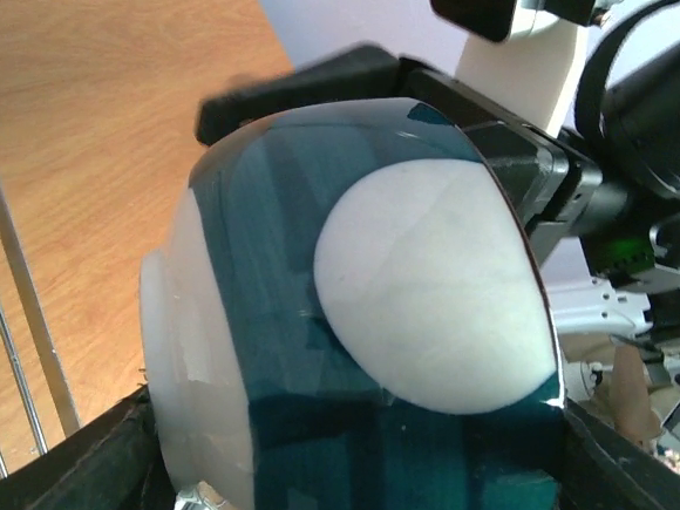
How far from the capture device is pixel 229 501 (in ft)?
0.24

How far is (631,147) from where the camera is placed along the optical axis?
7.34 inches

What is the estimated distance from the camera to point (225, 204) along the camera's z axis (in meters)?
0.08

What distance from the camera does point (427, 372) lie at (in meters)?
0.07

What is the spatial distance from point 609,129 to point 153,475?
0.673 feet

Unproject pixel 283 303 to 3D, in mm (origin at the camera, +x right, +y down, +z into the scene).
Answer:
(-9, 7, 71)

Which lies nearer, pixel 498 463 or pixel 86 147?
pixel 498 463

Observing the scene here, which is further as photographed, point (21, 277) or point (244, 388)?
point (21, 277)

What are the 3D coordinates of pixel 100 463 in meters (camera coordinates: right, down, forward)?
(-0.033, 0.029, 0.064)

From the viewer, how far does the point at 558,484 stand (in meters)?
0.07

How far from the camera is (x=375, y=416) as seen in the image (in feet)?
0.22

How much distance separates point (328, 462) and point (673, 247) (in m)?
0.23

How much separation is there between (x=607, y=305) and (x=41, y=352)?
0.48 meters

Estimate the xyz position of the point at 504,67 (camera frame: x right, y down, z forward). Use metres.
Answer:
(0.060, -0.069, 0.164)

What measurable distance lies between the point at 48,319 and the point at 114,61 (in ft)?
0.79

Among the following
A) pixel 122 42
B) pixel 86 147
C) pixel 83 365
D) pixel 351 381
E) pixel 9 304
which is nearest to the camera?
pixel 351 381

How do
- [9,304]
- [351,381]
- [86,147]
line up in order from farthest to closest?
[86,147] > [9,304] > [351,381]

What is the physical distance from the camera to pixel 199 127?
15.1 cm

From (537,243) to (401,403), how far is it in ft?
0.35

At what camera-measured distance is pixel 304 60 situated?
2.320 feet

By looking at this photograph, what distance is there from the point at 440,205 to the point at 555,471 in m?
0.05

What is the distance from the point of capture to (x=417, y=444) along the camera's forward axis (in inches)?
2.65

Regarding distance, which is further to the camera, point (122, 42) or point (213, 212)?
point (122, 42)
